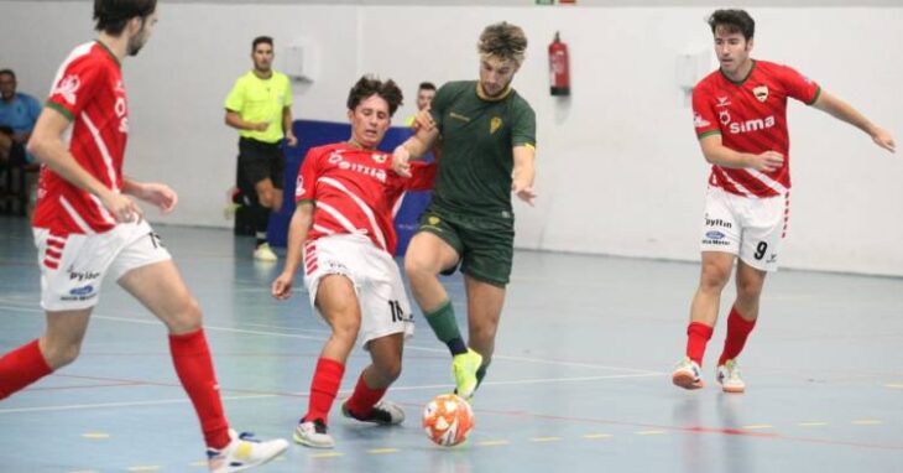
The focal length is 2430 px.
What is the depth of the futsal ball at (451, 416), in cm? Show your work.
Opposite edges: (448, 393), (448, 446)
Actual span ≈ 22.0 cm
Span in the image = 446 - 393 = 53 px
Distance from the camera = focal length * actual span / span in the image = 2430 * 22.0 / 53 = 1008.7 cm
